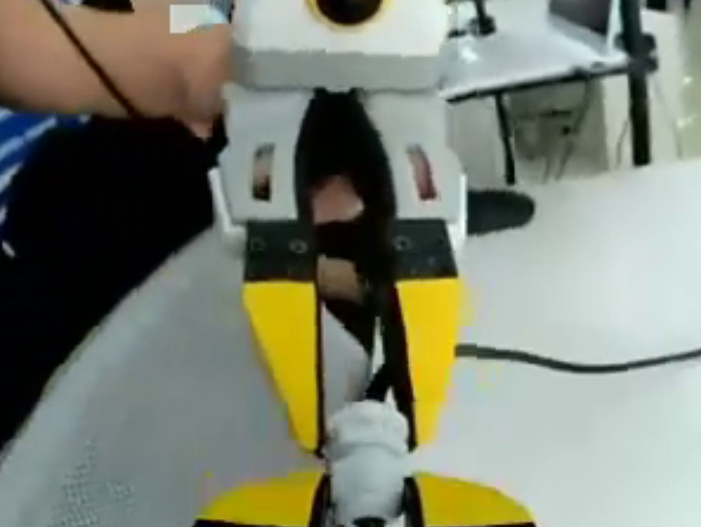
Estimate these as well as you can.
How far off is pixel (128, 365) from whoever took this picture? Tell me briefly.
Pixel (128, 365) sits 0.260 m from the camera.
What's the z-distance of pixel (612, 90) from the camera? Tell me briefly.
The estimated depth of pixel (612, 90) from the camera is 1.717 m.
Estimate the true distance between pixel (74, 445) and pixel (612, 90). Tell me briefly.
Going straight from pixel (74, 445) to pixel (612, 90) covers 2.065 m.
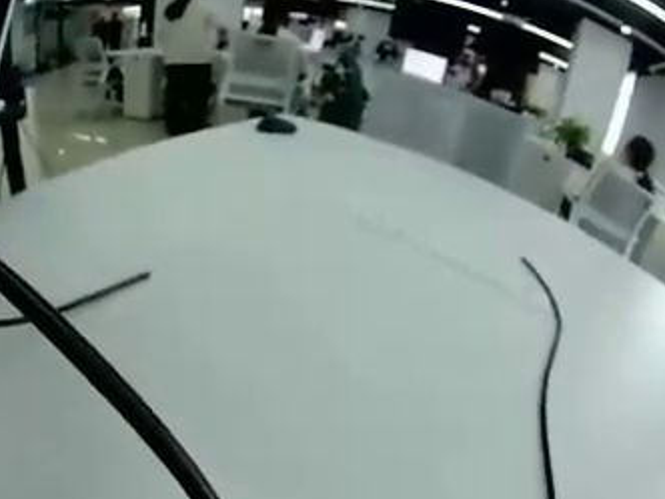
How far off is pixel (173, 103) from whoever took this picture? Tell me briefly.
Pixel (173, 103) sits 3.388 m from the camera.
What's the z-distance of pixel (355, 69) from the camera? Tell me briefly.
The estimated depth of pixel (355, 69) from the camera is 2.643 m.
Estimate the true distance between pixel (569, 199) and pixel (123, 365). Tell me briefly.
Going straight from pixel (569, 199) to pixel (123, 365) covers 3.074 m.
